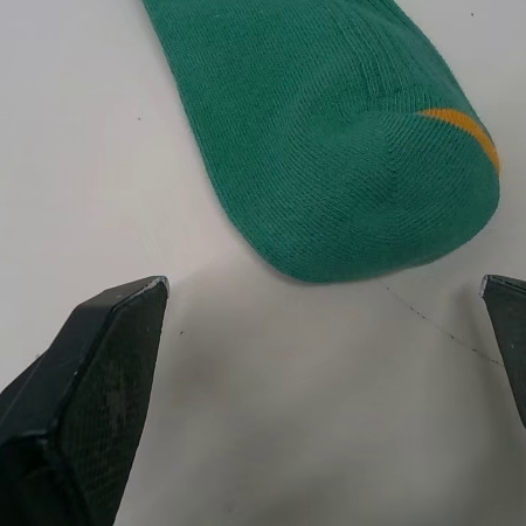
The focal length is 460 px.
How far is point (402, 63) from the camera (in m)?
0.11
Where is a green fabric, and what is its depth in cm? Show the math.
Pixel: (305, 75)
Edges: (198, 144), (437, 53)
Size in pixels = √((437 - 198)² + (144 - 53)²) = 256 px
Real size ≈ 6.9 cm
Depth = focal length × real size / size in pixels = 460 × 6.9 / 256 = 12.4 cm
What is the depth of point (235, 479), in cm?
9.6
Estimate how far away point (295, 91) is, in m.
0.12
